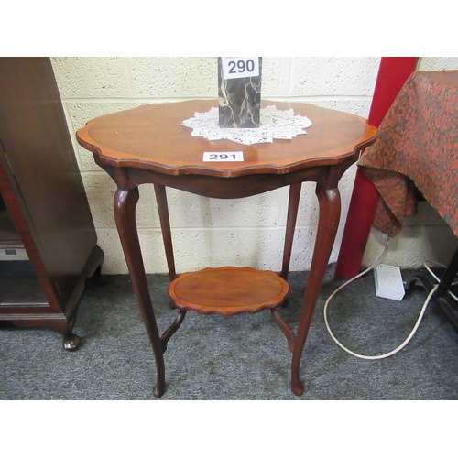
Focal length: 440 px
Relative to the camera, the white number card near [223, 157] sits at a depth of 87.9 centimeters.
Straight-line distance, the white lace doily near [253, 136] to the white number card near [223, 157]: 12.5 centimeters.
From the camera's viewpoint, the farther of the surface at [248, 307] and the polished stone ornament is the surface at [248, 307].
